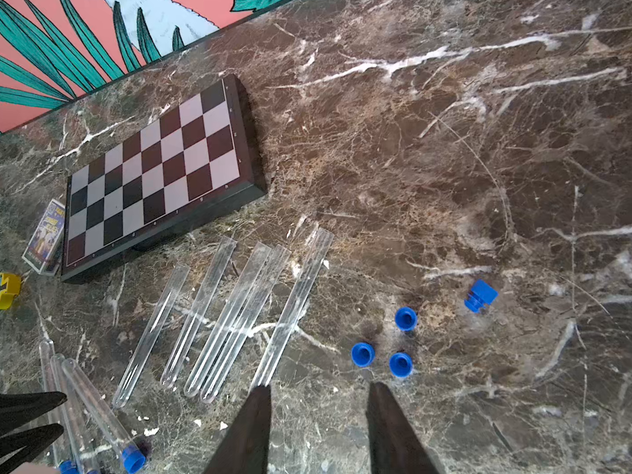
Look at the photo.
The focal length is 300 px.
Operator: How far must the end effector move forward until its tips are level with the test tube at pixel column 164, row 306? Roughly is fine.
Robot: ~20 centimeters
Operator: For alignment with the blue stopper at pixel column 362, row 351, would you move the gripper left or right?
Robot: right
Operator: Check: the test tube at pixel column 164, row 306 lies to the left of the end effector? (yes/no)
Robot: yes
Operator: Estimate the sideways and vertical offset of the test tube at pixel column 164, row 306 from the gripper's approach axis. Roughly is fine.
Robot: left 17 centimeters; down 13 centimeters
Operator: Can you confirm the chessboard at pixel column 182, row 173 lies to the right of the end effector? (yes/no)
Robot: no
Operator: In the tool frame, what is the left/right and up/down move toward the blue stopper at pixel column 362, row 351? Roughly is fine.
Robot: right 4 centimeters; down 10 centimeters
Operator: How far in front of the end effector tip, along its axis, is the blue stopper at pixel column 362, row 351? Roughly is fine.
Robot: ~11 centimeters
